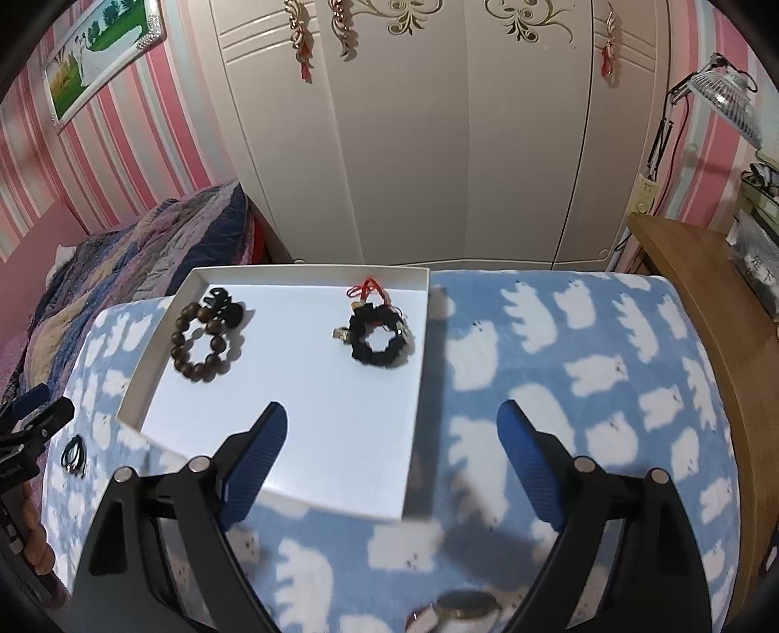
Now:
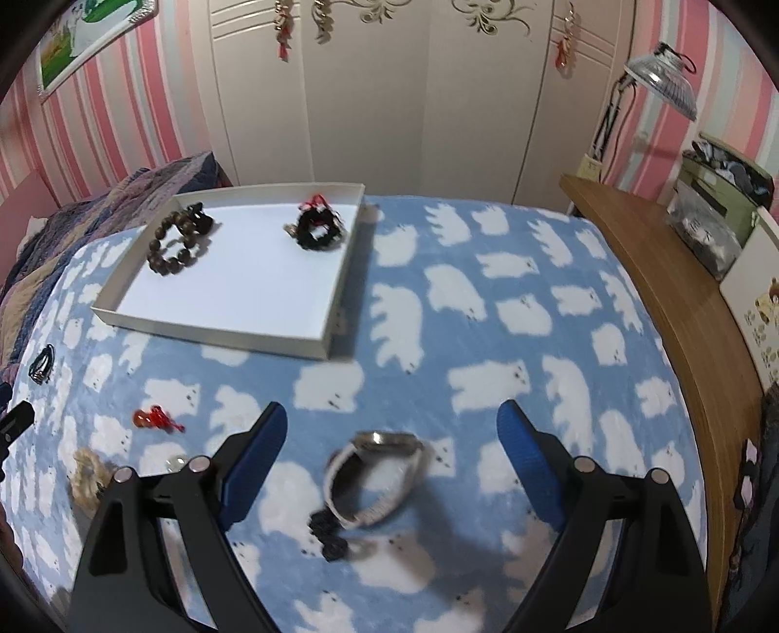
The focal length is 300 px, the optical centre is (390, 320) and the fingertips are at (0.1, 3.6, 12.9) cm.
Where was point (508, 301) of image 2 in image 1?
[598, 426]
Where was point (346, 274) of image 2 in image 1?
[419, 406]
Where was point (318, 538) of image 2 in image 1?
out of view
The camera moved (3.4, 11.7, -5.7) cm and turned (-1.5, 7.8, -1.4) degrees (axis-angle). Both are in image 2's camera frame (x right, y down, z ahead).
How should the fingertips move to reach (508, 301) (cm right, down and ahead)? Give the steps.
Same point in image 1: (598, 426)
Lens distortion: too large to triangulate
Depth ≈ 30.3 cm
Right of the camera ≈ 12.6 cm
Down from the camera ≈ -2.0 cm
Offset = (right, down, depth) - fingertips = (12.6, -2.0, 30.3) - (0.1, 3.6, 12.9) = (12.5, -5.6, 17.4) cm
Between the fingers? no
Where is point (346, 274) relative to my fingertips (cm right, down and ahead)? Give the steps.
Same point in image 1: (419, 406)
Lens distortion: small
With the camera's turn undone = (419, 406) rotated by (1.5, -7.8, 1.4) degrees = (376, 397)
Shift in y = 397 - 274 = 123 px
Pixels from centre = 397 - 320 = 77 px
Depth = (focal length * move down - pixels from centre * move ahead) / shift = (300 * 11.7 - 77 * (-5.7)) / 123 = (3510 - (-438.9)) / 123 = 3948.9 / 123 = 32.1 cm
Right of the camera = (x - centre x) * depth / focal length = (346 - 390) * 32.1 / 300 = -4.7 cm
Down from the camera = (y - centre y) * depth / focal length = (274 - 320) * 32.1 / 300 = -4.9 cm
Offset = (right, down, depth) - fingertips = (-4.7, -4.9, 32.1) - (0.1, 3.6, 12.9) = (-4.8, -8.5, 19.2) cm
Between the fingers? no
